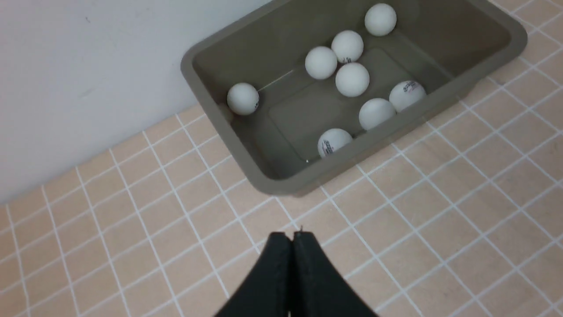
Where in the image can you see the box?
(272, 182)

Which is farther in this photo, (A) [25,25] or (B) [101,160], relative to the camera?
(B) [101,160]

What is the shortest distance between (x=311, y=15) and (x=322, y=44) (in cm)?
4.9

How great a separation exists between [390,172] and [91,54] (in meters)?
0.339

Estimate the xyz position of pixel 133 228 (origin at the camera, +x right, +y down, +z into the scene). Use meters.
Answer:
(-0.168, 0.072, 0.447)

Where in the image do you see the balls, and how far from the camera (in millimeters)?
[352, 79], 464 millimeters

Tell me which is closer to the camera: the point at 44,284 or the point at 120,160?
the point at 44,284

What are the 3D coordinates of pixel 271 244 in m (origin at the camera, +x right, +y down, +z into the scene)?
(-0.003, 0.021, 0.105)

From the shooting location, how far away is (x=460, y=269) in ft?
1.194

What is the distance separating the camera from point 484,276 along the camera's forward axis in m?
0.357

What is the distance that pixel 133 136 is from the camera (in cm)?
51.6

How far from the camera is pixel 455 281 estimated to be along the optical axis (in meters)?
0.360

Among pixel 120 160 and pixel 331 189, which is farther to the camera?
pixel 120 160

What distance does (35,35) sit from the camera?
37.7 centimetres

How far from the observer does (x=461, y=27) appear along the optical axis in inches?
17.58

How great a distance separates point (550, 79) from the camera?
44.8 cm

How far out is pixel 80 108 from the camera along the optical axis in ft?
1.514

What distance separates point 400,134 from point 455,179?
0.073 m

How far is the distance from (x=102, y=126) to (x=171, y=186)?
0.121m
